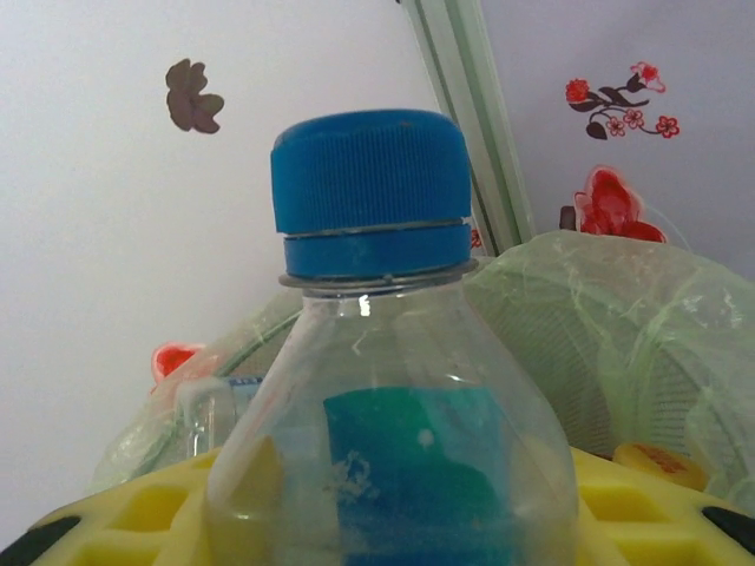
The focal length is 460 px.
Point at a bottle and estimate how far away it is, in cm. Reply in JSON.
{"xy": [394, 442], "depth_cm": 6.2}
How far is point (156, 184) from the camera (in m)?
0.282
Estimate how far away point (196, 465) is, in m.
0.080
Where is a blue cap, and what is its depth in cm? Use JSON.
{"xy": [373, 195], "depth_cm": 6.9}
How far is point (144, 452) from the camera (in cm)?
23.0
